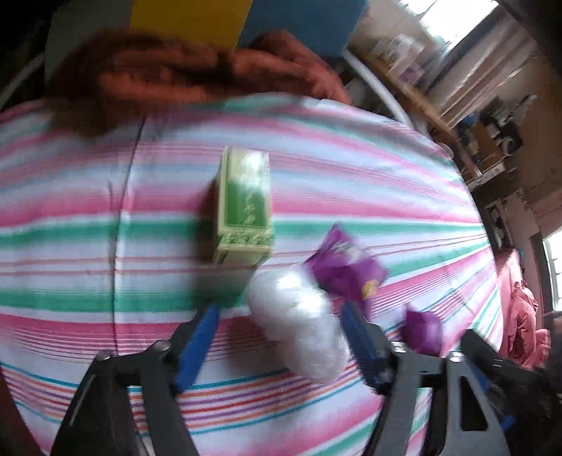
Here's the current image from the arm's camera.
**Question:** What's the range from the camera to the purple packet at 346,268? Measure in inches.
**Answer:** 5.5

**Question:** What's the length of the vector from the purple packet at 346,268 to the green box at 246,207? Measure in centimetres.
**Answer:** 7.6

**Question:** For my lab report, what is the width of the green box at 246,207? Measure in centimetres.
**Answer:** 3.3

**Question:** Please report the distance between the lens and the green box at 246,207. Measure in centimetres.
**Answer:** 12.5

